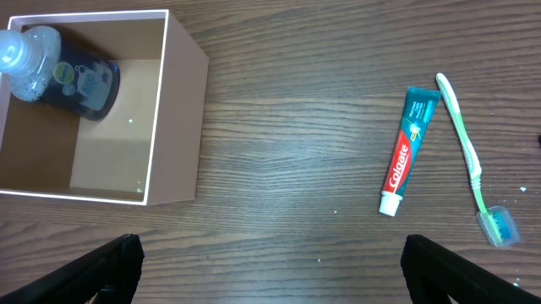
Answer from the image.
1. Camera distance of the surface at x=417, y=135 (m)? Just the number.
0.289
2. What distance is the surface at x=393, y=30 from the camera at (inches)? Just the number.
12.8
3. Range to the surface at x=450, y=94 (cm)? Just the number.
29.6
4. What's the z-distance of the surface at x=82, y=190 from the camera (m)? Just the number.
0.362
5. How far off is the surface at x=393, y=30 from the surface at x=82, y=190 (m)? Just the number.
0.445
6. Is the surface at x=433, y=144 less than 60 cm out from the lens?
Yes.
